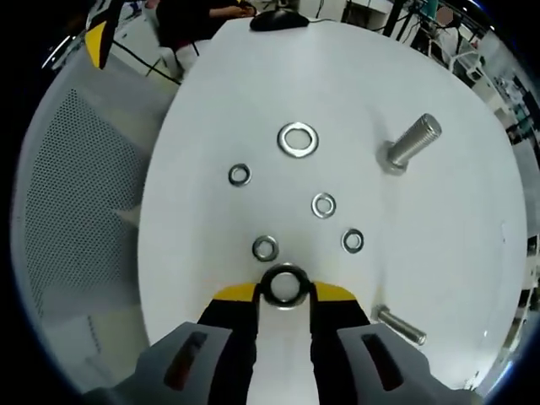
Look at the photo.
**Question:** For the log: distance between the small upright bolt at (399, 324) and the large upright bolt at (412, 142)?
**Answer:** 13.1 cm.

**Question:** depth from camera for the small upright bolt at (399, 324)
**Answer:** 8.3 cm.

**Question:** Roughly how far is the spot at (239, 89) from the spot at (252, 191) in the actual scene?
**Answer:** 11.8 cm.

